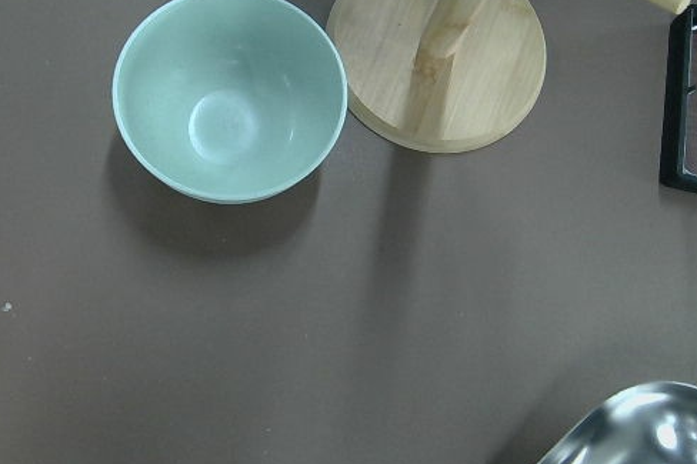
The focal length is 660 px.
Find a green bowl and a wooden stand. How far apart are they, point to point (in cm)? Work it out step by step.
Green bowl: at (230, 80), depth ≈ 42.8 cm
Wooden stand: at (437, 36), depth ≈ 41.7 cm
Gap across the image ≈ 13.4 cm
Depth gap = 42.8 - 41.7 = 1.1 cm
Straight-line distance = sqrt(gap across the image^2 + depth gap^2) = sqrt(13.4^2 + 1.1^2) = 13.4 cm
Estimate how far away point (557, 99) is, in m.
0.448
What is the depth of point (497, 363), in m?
0.396
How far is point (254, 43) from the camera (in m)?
0.417
